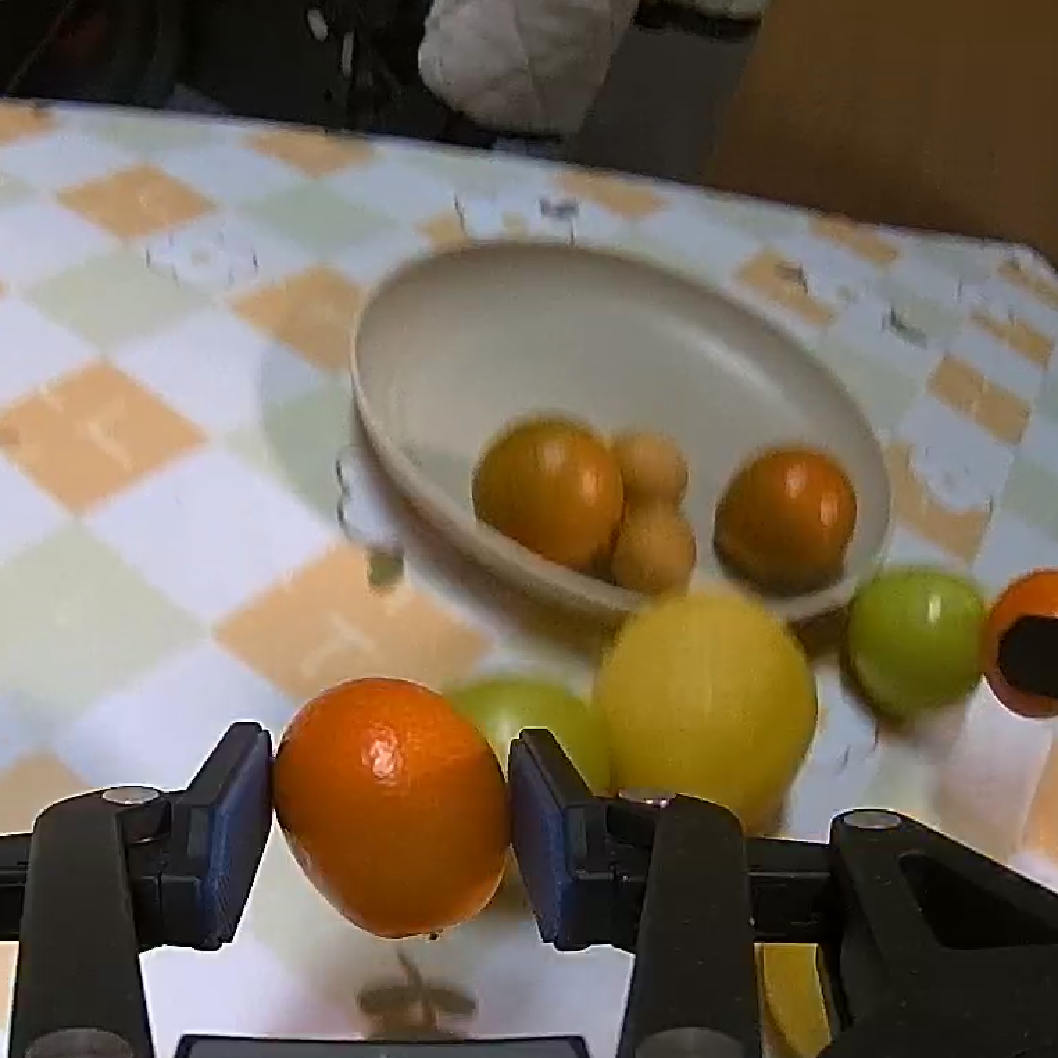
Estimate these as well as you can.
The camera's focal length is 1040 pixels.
Given the yellow-green fruit at (704, 690), is the plate at (474, 339) down or up from it in the picture?
Up
Compared with the plate at (474, 339), is the yellow-green fruit at (704, 690) further right or left in the photo?
Right
Pick the yellow-green fruit at (704, 690) as your reference: is the orange at (389, 790) to the left or to the right in the frame?
Left
In this photo, which way must the orange at (389, 790) travel vertically to reach the plate at (474, 339): up or down?
Up
With the gripper camera view in mind, would the orange at (389, 790) be wider than 0.02 metres? Yes or no?
Yes
